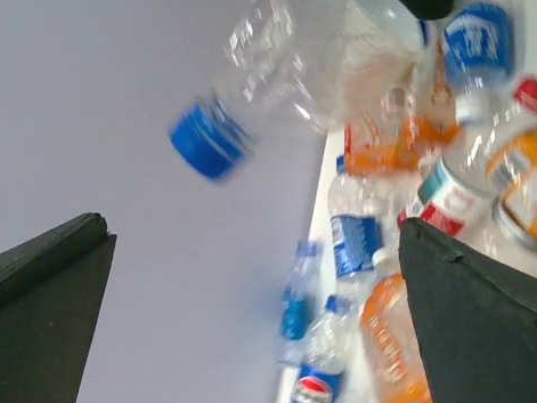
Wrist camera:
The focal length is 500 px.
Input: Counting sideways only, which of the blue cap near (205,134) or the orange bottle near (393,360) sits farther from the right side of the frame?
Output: the blue cap
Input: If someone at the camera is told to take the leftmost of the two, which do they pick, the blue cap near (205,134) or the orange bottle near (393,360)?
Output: the blue cap
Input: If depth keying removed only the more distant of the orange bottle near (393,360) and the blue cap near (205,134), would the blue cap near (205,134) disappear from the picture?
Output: no
